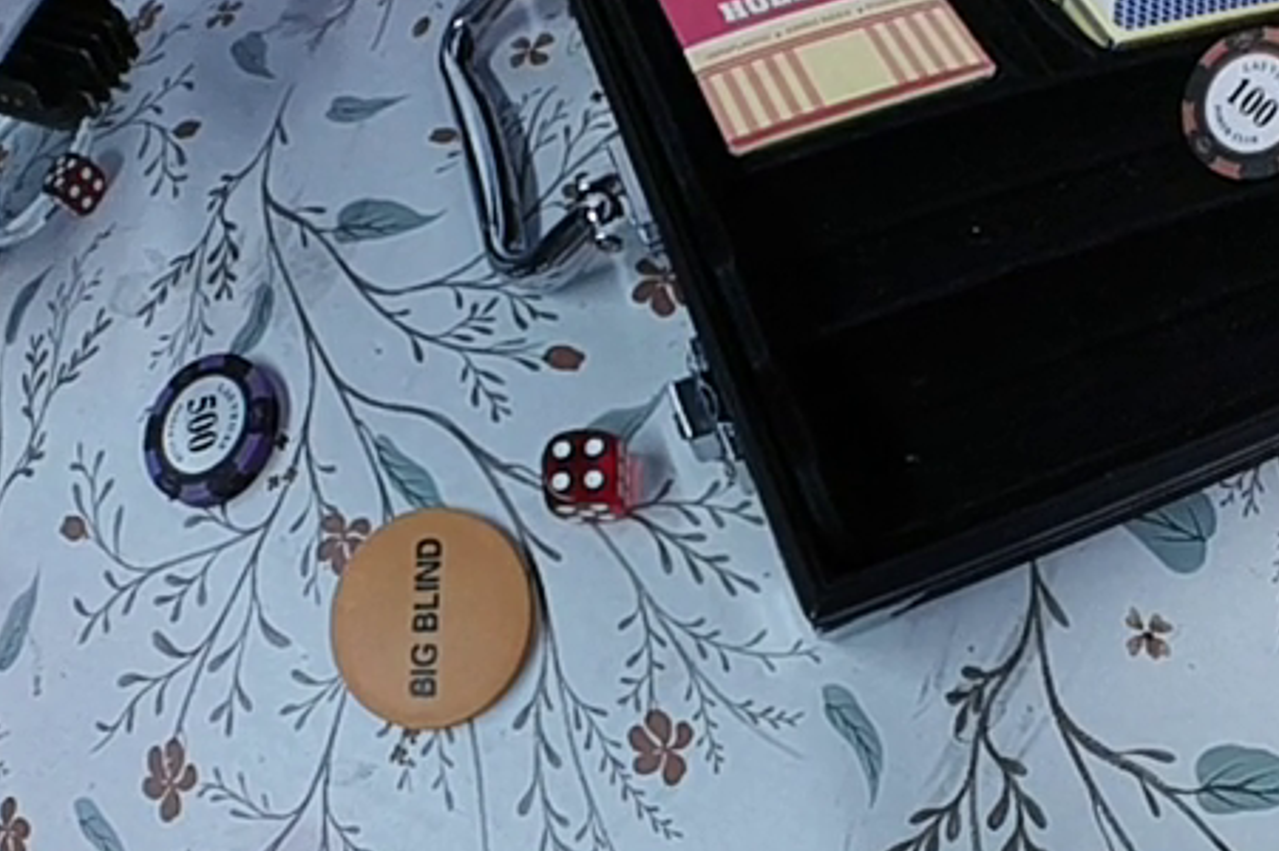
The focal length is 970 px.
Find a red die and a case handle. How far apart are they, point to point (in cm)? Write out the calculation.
Red die: at (582, 460), depth ≈ 19.3 cm
Case handle: at (582, 234), depth ≈ 20.1 cm
Difference in the image plane ≈ 5.0 cm
Depth difference = 20.1 - 19.3 = 0.8 cm
Total distance = sqrt(difference in the image plane^2 + depth difference^2) = sqrt(5.0^2 + 0.8^2) = 5.1 cm
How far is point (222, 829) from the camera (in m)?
0.193
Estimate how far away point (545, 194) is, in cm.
23.1
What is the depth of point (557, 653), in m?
0.198
